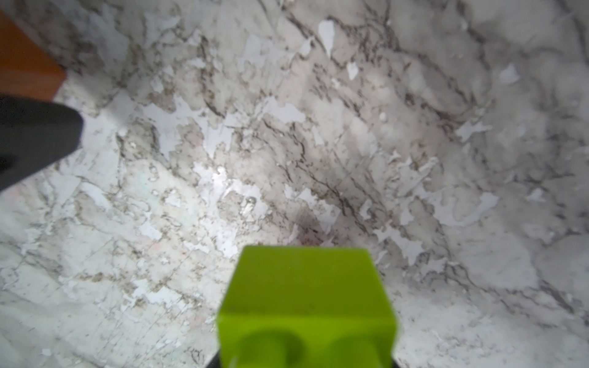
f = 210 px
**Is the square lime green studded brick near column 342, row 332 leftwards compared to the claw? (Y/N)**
N.

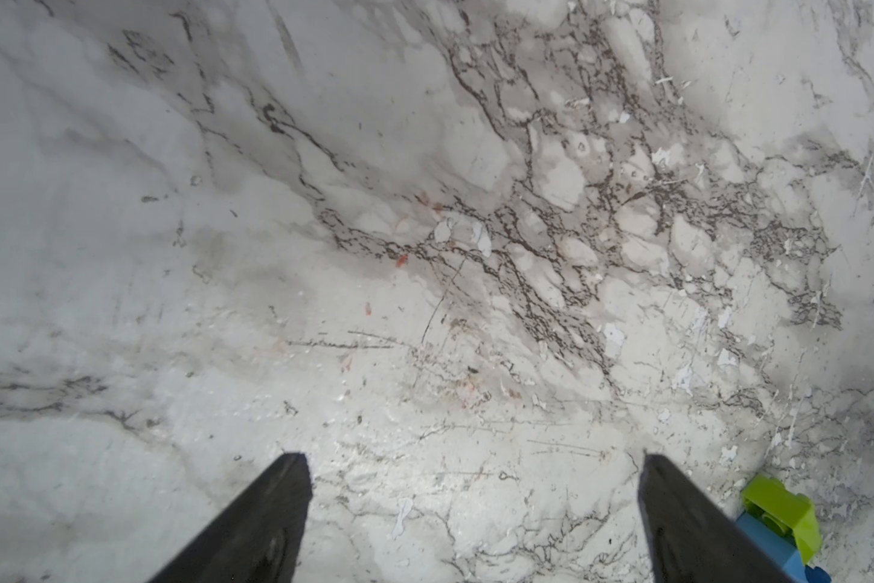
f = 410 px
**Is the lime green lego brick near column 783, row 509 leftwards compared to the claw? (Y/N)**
N.

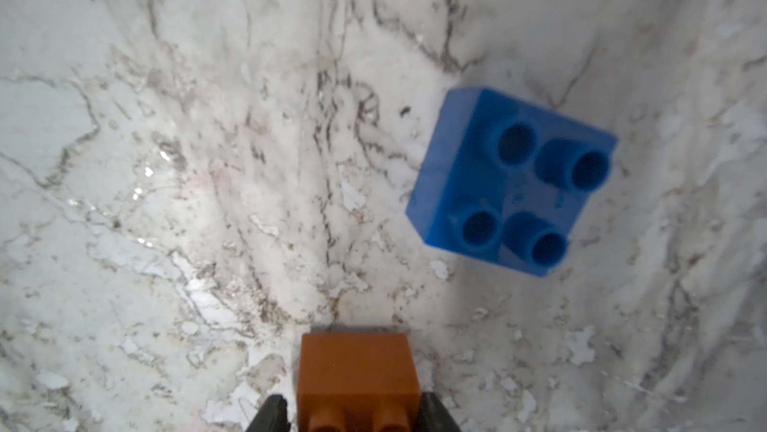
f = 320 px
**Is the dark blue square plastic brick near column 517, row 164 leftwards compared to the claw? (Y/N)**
N.

